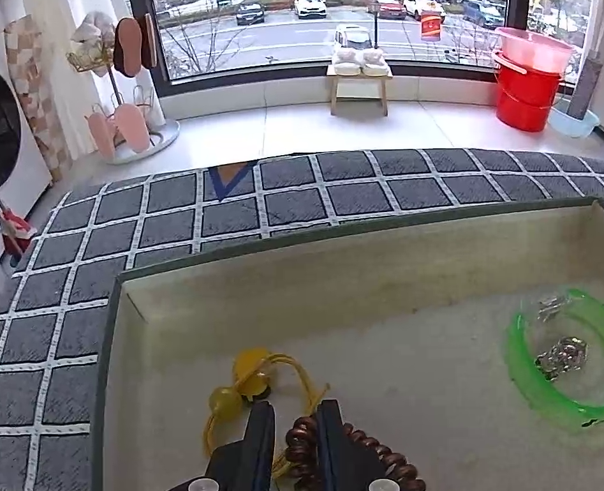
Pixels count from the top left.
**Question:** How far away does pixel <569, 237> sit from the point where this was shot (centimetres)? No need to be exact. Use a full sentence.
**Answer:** In this image, the depth of pixel <569, 237> is roughly 21 cm.

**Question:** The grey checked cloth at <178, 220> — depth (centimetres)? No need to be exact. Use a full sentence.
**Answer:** The range from the camera to the grey checked cloth at <178, 220> is 26 cm.

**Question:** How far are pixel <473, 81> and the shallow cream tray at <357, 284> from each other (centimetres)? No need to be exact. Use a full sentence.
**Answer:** The distance of pixel <473, 81> from the shallow cream tray at <357, 284> is about 193 cm.

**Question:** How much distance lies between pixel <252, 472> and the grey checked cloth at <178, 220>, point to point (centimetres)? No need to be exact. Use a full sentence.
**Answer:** The distance separating pixel <252, 472> and the grey checked cloth at <178, 220> is roughly 21 cm.

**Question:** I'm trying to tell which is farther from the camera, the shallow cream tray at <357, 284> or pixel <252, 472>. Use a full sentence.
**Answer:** Of the shallow cream tray at <357, 284> and pixel <252, 472>, the camera is farther from the shallow cream tray at <357, 284>.

